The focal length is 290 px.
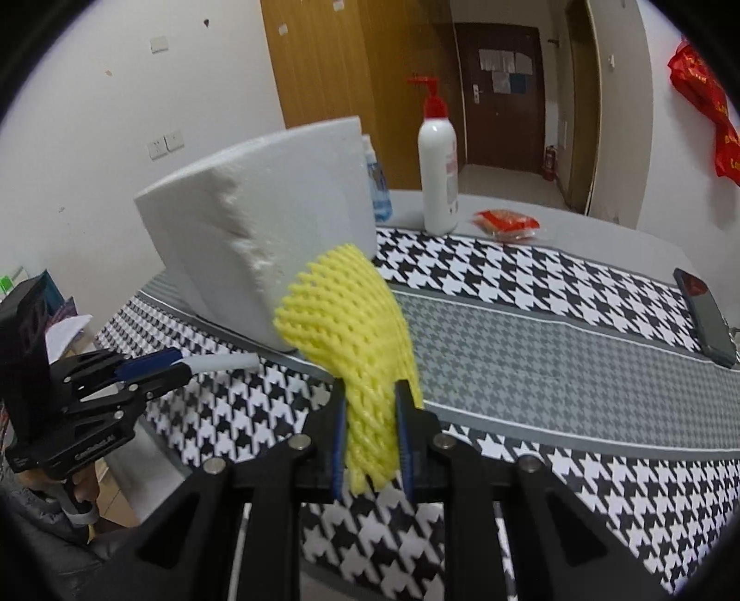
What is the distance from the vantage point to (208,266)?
18.9cm

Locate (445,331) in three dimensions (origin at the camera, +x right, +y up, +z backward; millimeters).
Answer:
(59, -13, -221)

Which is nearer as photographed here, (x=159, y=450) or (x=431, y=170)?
(x=159, y=450)

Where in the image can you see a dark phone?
(706, 315)

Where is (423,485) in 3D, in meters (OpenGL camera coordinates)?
(0.014, -0.045, -0.065)

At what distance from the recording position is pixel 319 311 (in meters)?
0.138

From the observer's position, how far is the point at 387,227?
370 millimetres

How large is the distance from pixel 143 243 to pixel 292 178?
1.118m

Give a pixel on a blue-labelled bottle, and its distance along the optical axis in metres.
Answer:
[378, 185], 0.361 metres

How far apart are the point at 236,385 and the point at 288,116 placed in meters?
1.615

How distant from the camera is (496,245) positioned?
30.4cm

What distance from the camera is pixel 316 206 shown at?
203 millimetres

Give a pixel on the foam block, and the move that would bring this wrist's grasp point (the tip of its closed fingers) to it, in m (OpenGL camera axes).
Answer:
[264,222], offset (-0.067, 0.094, -0.032)

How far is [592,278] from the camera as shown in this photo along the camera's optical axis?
9.39 inches

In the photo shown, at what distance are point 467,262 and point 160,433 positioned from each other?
1.114 feet

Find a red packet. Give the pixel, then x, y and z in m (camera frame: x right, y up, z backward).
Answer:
(509,222), at (0.167, 0.111, -0.300)

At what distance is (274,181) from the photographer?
159 millimetres

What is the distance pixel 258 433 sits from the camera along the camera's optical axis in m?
0.174

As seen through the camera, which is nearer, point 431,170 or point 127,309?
point 431,170

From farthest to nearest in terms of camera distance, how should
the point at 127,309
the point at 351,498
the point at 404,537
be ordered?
the point at 127,309
the point at 351,498
the point at 404,537

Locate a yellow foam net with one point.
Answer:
(352, 315)

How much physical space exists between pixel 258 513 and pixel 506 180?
3365 millimetres

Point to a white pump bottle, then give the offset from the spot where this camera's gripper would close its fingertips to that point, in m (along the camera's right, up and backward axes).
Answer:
[437,176], offset (0.074, 0.191, -0.154)
